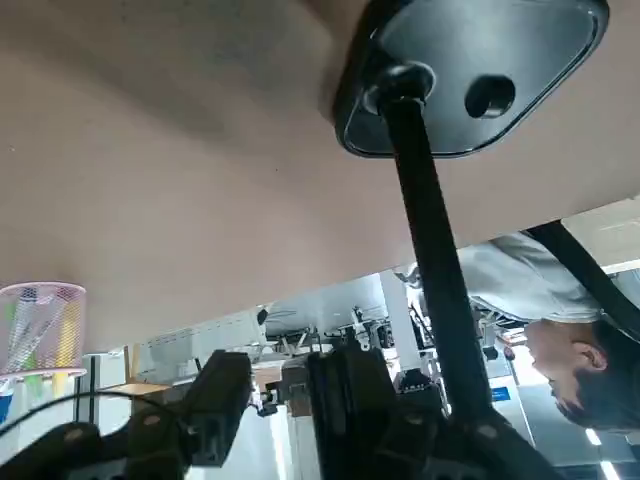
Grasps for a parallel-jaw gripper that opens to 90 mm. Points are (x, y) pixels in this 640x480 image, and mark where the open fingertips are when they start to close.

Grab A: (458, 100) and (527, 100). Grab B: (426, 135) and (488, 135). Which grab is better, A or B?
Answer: A

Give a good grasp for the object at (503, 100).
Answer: [[463, 101], [522, 99]]

